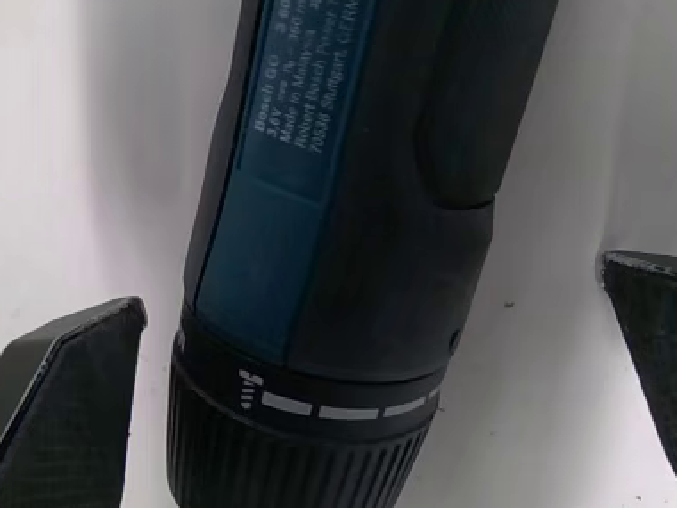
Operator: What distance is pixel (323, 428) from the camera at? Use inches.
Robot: 3.6
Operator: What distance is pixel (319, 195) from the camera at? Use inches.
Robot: 3.2
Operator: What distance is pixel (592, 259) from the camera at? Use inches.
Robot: 4.2
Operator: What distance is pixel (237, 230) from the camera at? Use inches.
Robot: 3.4
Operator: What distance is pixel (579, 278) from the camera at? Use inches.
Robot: 4.3
